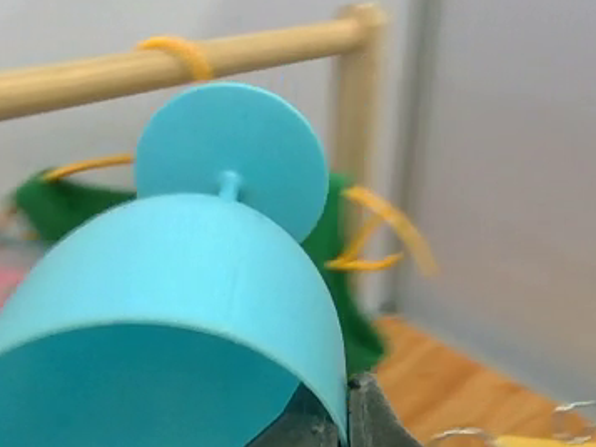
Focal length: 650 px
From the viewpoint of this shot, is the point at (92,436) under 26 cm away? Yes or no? Yes.
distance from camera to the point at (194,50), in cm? 47.5
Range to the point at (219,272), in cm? 11.1
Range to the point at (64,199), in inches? 21.9
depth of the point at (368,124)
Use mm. 631
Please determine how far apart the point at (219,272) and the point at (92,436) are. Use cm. 6.5
